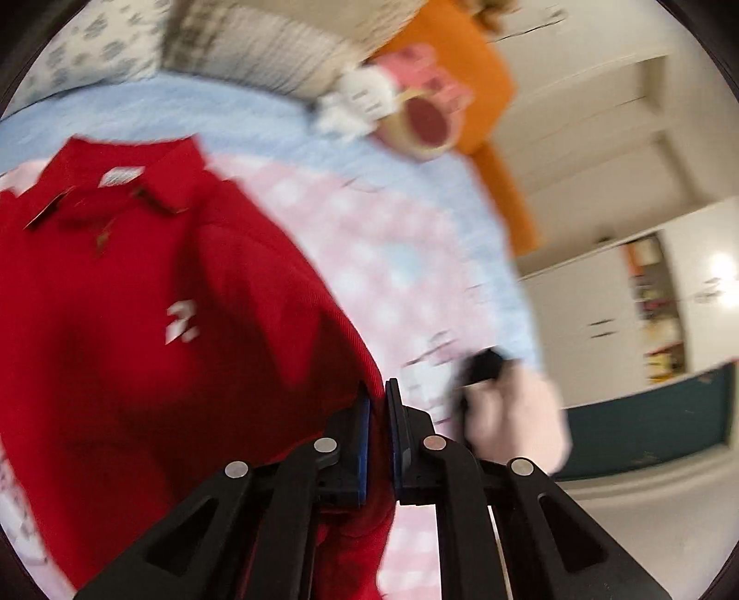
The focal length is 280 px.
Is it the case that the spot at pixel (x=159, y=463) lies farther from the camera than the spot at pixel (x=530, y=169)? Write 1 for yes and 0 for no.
0
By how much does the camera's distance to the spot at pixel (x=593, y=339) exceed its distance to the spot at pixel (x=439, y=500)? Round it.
about 136 centimetres
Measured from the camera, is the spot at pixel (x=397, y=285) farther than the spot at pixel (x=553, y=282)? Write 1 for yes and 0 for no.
0
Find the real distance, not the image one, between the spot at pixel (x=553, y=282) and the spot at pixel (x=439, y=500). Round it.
about 197 centimetres
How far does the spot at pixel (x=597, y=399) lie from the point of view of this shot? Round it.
about 141 centimetres
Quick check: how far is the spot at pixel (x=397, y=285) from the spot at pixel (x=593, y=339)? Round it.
about 172 centimetres
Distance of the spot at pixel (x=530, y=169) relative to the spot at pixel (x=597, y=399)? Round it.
about 174 centimetres
